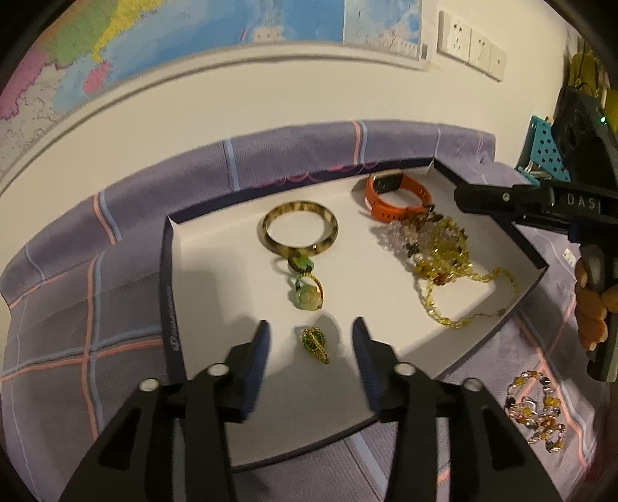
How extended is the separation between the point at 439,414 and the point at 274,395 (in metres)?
0.088

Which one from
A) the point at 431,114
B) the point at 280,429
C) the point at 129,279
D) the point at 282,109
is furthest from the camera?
the point at 431,114

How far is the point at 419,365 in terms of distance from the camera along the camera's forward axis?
12.6 cm

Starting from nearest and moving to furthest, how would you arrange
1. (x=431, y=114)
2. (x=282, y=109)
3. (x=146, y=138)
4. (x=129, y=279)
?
(x=129, y=279)
(x=146, y=138)
(x=282, y=109)
(x=431, y=114)

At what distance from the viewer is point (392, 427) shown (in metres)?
0.105

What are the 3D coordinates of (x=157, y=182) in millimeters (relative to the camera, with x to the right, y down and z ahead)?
(-169, -94, 212)

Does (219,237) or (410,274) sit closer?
(410,274)

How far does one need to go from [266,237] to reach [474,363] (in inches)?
7.06

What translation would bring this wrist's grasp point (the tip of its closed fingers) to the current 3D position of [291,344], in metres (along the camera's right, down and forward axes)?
(-0.010, 0.012, 0.007)

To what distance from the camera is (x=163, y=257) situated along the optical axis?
0.472 feet

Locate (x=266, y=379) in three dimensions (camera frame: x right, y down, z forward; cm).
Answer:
(-2.5, 6.4, 12.3)

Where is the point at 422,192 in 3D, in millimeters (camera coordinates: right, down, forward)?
(117, -77, 216)

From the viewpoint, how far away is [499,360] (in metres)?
0.122

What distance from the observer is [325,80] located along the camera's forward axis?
8.77 inches

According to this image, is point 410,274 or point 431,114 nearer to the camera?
point 410,274

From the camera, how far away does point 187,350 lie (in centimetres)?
12.2

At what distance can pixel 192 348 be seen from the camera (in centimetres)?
13.0

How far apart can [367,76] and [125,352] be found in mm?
392

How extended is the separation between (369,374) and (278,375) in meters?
0.065

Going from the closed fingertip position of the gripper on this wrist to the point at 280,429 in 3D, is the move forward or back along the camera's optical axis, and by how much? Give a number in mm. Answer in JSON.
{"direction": "back", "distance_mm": 26}

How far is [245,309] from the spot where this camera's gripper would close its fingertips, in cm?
4.7

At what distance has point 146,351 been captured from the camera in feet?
0.415

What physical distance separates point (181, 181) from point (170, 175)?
0.051 ft

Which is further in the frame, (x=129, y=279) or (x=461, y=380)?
(x=129, y=279)

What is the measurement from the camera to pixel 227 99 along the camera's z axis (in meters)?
0.201

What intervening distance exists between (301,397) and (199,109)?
28.0 centimetres

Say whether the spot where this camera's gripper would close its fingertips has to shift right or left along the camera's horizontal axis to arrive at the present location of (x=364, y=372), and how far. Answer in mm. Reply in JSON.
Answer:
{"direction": "right", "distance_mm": 22}
